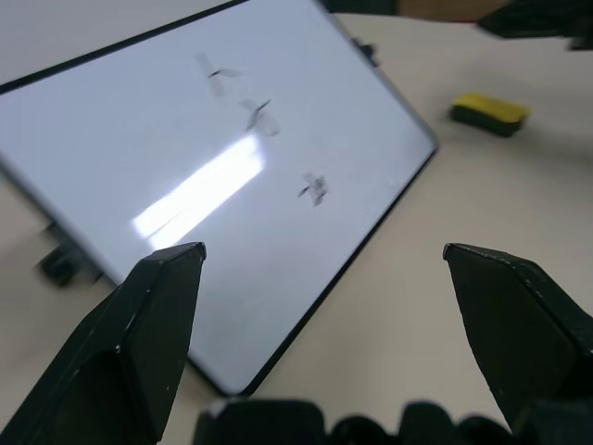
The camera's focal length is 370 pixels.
Looking through the camera, point (308, 197) is about 24.1 cm away.
Point (59, 194) is at a depth of 16.8 cm.
Comparing how far the whiteboard @ (168, 168) and point (368, 206) are from the camera, the farther is point (368, 206).
Point (491, 208) is at a depth of 29.6 cm.
